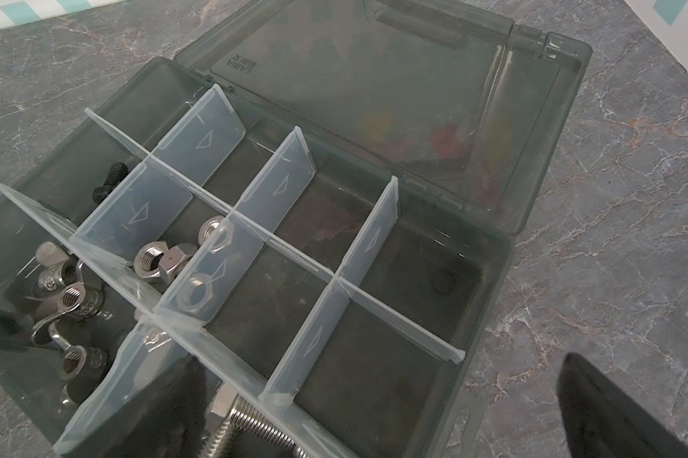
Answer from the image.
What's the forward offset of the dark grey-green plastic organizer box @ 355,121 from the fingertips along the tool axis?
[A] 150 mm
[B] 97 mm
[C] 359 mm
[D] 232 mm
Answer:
[D] 232 mm
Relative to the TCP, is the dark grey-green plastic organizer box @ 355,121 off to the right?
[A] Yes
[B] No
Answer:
[B] No
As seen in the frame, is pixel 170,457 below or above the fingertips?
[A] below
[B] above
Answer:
[A] below
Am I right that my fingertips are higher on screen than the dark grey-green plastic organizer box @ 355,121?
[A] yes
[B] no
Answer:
[B] no
